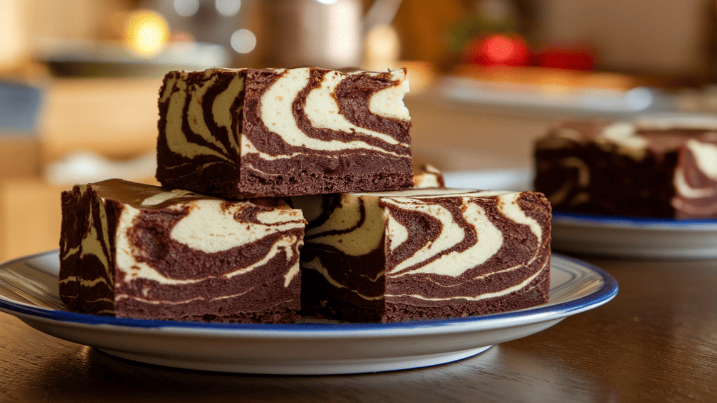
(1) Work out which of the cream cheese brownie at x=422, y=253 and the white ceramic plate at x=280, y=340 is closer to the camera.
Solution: The white ceramic plate.
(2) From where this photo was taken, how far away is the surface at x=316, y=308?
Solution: 43.6 cm.
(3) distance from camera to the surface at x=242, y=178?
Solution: 42.9 cm.
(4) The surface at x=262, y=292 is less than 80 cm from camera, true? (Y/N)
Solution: Y.
